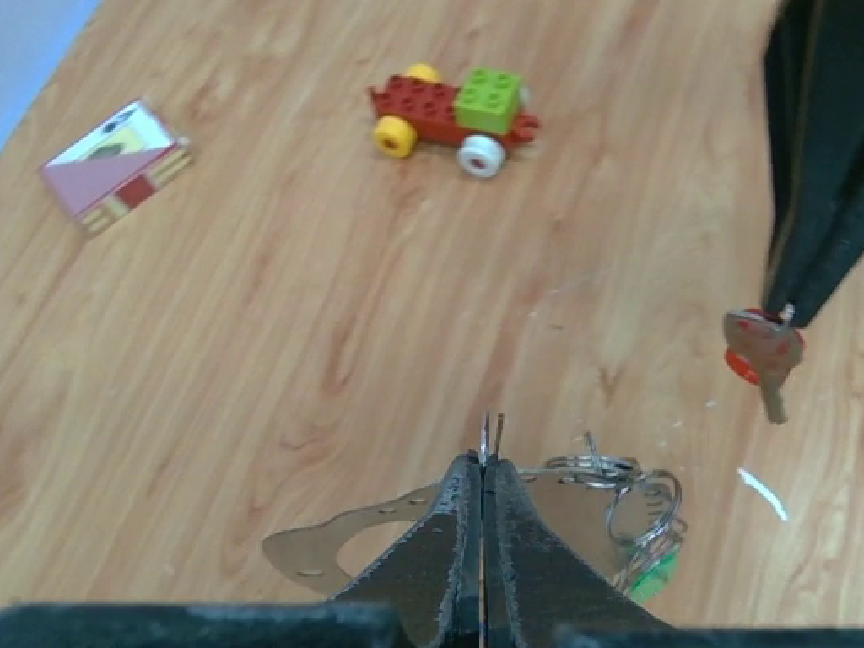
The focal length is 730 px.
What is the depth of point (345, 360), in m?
0.442
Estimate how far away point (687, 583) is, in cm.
36.4
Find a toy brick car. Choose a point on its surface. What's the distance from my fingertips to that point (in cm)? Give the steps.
Where the fingertips would meet: pixel (483, 471), depth ≈ 14.9 cm
Toy brick car: pixel (469, 117), depth ≈ 45.0 cm
Ahead = object depth − fingertip depth = 45.0 − 14.9 = 30.1 cm
Right of the fingertips ≈ -1.1 cm
Down from the fingertips ≈ -18.3 cm
Distance = √(ahead² + right² + down²) = √(30.1² + (-1.1)² + (-18.3)²) = 35.2 cm
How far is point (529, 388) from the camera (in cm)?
41.7
